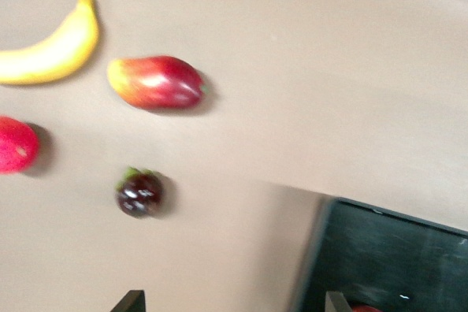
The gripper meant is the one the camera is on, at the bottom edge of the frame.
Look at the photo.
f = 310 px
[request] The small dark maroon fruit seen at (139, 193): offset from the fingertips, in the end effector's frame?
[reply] 13.3 cm left, 4.2 cm up and 22.0 cm forward
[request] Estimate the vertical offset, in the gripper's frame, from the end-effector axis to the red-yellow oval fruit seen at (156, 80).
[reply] 17.5 cm up
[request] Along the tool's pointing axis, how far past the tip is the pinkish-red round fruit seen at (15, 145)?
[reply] 22.9 cm
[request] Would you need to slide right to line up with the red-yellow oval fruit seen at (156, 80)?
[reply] No
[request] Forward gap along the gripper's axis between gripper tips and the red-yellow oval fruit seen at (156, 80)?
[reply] 20.6 cm
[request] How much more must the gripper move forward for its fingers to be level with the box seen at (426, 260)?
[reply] 24.4 cm
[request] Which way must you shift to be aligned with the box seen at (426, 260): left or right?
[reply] Right
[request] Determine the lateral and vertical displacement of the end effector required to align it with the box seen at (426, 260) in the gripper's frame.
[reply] 24.3 cm right and 5.1 cm down
